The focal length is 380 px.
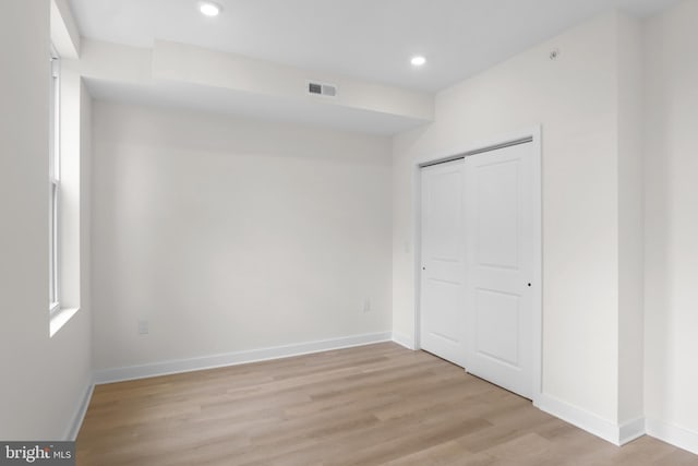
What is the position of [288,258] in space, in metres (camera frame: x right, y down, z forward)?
(-0.67, 0.28, 4.15)

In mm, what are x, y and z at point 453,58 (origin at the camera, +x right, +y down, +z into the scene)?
(889, -1490, 3227)

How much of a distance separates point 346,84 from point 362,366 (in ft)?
9.12

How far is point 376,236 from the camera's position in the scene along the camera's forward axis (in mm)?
4691

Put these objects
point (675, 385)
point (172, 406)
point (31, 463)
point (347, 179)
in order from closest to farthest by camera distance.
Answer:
point (31, 463) → point (675, 385) → point (172, 406) → point (347, 179)

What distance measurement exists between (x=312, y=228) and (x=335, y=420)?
6.98 feet

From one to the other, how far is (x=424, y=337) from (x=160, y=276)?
288cm

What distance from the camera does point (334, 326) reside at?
441 centimetres

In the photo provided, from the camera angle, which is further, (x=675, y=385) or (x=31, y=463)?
(x=675, y=385)

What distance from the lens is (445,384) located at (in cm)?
337

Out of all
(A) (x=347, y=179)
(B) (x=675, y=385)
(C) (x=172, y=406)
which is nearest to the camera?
(B) (x=675, y=385)

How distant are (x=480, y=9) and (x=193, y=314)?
3527 mm

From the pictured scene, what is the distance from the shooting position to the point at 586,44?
8.66 ft

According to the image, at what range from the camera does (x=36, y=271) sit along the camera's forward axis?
1.67 m

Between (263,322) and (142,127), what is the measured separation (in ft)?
7.36

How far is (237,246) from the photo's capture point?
12.8 ft

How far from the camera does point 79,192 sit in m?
2.83

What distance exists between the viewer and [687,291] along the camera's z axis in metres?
2.37

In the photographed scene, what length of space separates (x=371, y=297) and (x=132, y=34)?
137 inches

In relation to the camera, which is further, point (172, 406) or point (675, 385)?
point (172, 406)

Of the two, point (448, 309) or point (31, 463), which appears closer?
point (31, 463)

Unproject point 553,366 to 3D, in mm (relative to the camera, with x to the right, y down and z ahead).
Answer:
(1542, 1003, 2850)

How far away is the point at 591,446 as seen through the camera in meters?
2.40
